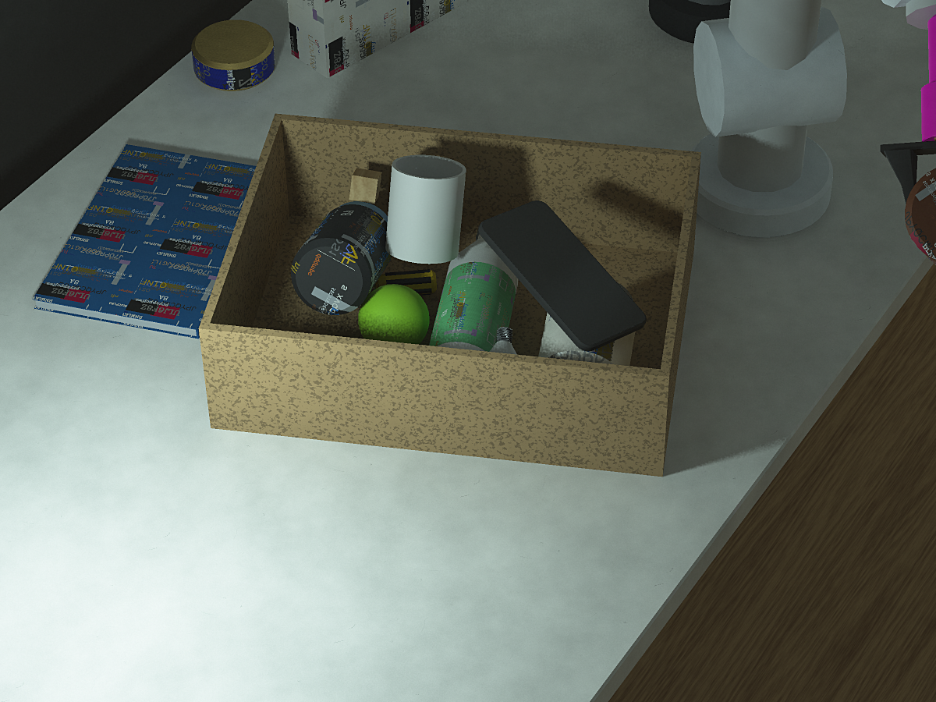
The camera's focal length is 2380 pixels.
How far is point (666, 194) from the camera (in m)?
2.217
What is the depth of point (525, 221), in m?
2.119
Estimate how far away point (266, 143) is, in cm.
220.3
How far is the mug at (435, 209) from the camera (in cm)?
212.3
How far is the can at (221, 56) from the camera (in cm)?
243.9
